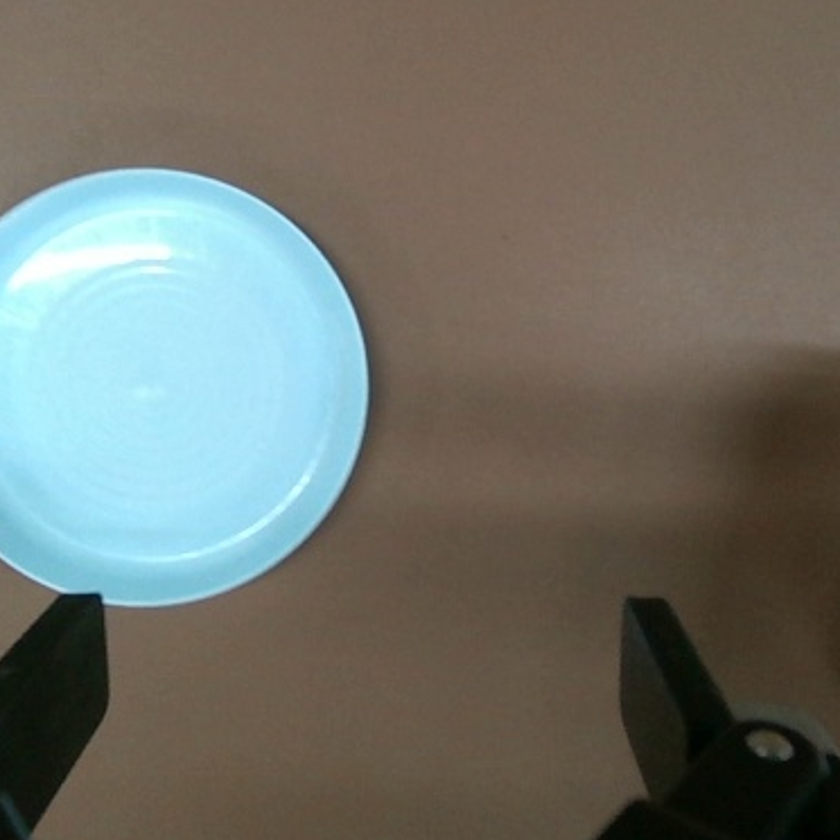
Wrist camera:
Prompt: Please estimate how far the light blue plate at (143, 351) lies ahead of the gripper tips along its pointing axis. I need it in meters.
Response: 0.221

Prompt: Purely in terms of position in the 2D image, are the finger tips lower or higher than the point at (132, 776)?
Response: higher

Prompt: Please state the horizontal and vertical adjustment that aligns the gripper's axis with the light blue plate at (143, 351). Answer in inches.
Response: 4.3 left / 1.1 up

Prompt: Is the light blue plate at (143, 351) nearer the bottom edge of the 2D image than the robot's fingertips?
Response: no

